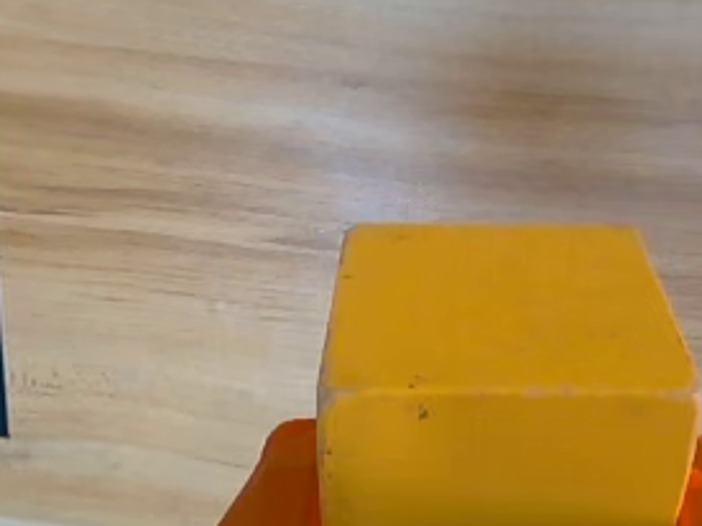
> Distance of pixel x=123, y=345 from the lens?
280 millimetres
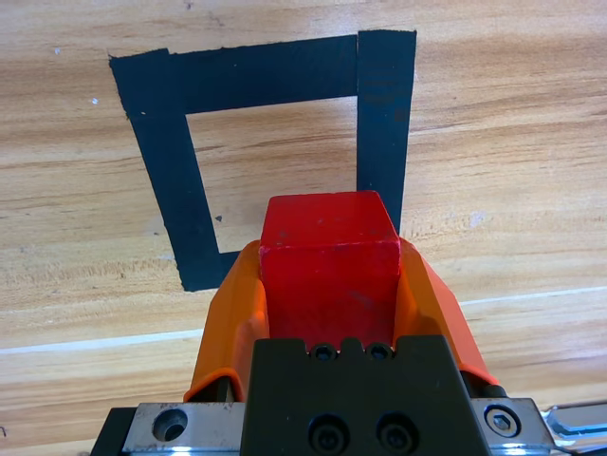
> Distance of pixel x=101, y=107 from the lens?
130 millimetres
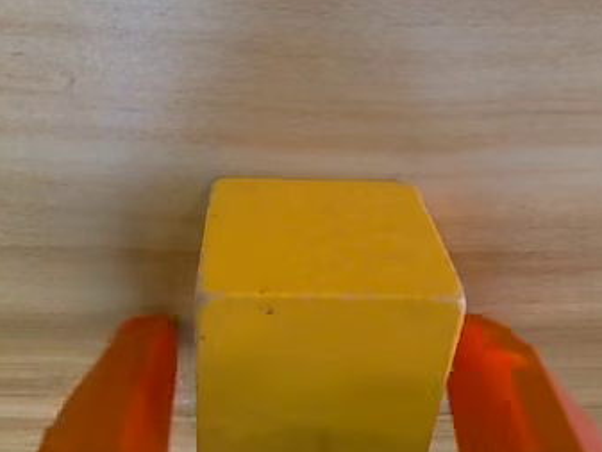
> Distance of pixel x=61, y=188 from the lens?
132 millimetres
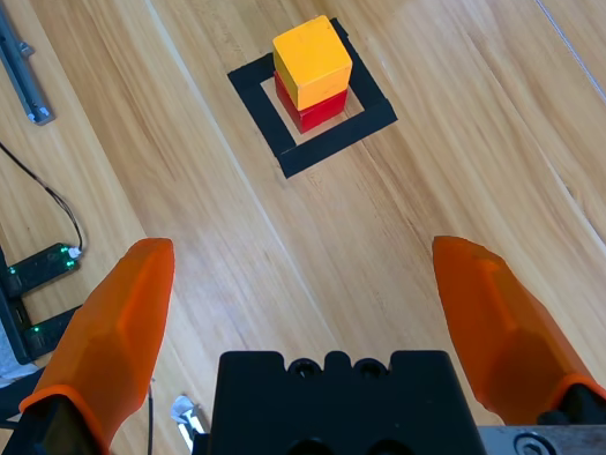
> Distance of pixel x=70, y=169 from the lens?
360 millimetres
